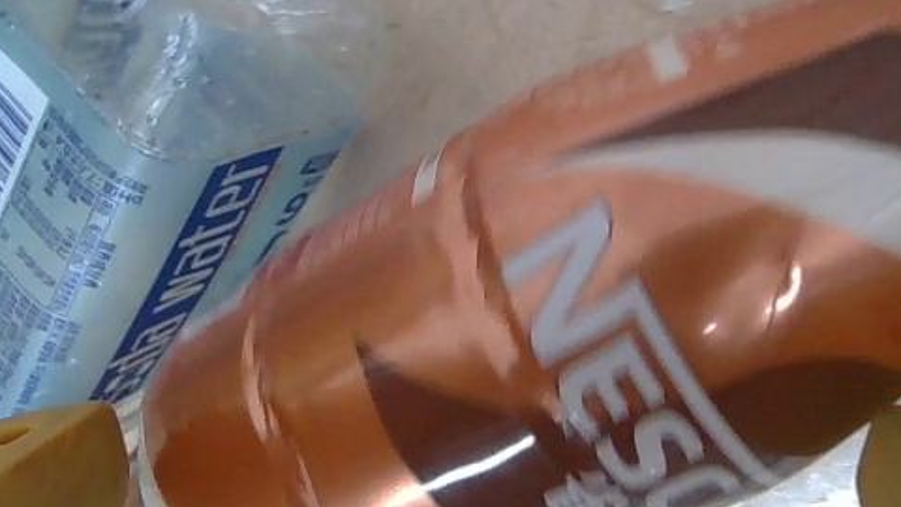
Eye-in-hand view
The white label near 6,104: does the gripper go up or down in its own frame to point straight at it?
up
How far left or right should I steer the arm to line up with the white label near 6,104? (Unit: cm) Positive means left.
+7.4
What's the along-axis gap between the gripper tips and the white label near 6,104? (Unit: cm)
3.5
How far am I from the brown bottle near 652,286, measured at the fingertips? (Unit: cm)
3.8
